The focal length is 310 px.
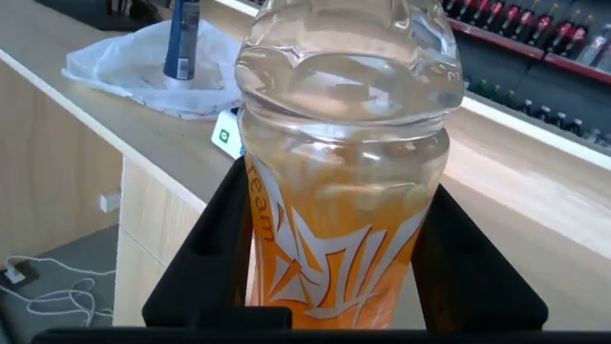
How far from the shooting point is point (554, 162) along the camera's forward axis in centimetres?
54.6

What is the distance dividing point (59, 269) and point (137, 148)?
3.998 ft

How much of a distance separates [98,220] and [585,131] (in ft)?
7.73

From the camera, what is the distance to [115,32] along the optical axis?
825mm

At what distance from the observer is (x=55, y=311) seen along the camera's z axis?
3.632 ft

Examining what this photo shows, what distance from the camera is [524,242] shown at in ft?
1.61

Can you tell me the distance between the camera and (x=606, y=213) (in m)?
0.53

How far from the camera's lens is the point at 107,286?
122.3 cm

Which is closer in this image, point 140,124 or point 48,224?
point 140,124

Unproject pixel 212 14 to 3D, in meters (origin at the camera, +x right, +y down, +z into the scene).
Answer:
(-0.256, -0.447, 0.890)

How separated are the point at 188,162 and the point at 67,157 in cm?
103.1

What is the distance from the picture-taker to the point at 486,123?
58.3 cm

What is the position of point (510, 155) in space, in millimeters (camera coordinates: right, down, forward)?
(387, -30, 578)

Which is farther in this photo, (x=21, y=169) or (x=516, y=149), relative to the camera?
(x=21, y=169)

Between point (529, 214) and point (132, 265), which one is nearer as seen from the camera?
point (132, 265)

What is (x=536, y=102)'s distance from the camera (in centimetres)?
165.6

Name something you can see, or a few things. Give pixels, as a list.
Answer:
- bottle (343, 191)

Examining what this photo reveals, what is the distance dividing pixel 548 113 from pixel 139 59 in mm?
1903
